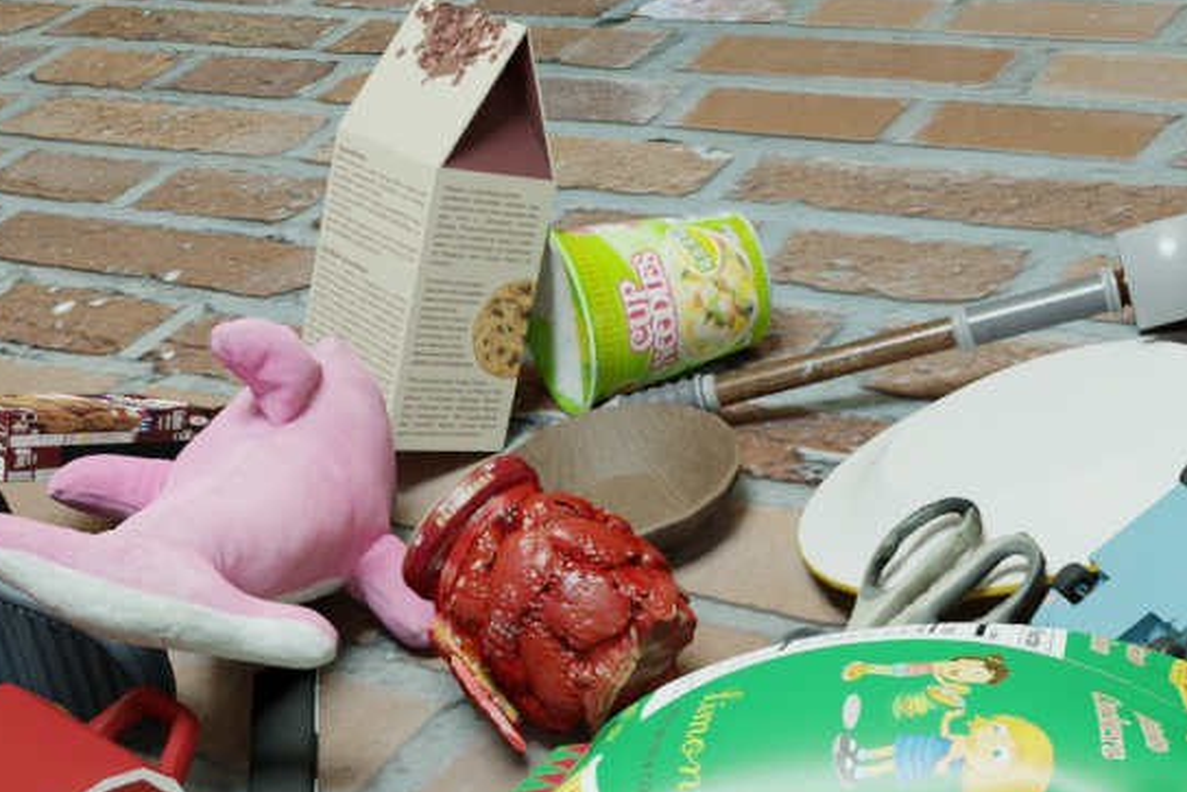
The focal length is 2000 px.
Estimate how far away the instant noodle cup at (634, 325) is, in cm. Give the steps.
Endpoints: (530, 316), (771, 316)
True span ≈ 12.2 cm
Span in the image = 771 - 530 = 241 px
Depth = focal length × true span / span in the image = 2000 × 12.2 / 241 = 101.2 cm
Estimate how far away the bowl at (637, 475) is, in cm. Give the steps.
Endpoints: (508, 453), (740, 453)
True span ≈ 10.6 cm
Span in the image = 740 - 508 = 232 px
Depth = focal length × true span / span in the image = 2000 × 10.6 / 232 = 91.4 cm
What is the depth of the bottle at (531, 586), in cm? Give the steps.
Endpoints: (460, 475), (630, 703)
True span ≈ 11.2 cm
Span in the image = √((630 - 460)² + (703 - 475)²) = 284 px
Depth = focal length × true span / span in the image = 2000 × 11.2 / 284 = 78.9 cm
